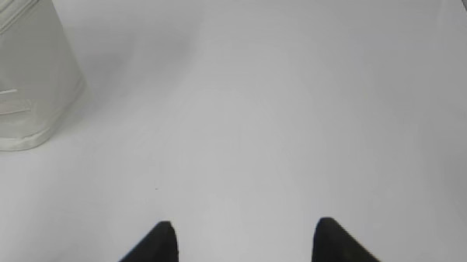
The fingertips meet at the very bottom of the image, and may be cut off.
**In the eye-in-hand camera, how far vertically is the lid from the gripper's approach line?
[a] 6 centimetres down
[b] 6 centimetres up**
[b]

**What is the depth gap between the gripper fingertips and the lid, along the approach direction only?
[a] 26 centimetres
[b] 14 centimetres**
[a]

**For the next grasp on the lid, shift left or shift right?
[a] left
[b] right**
[a]

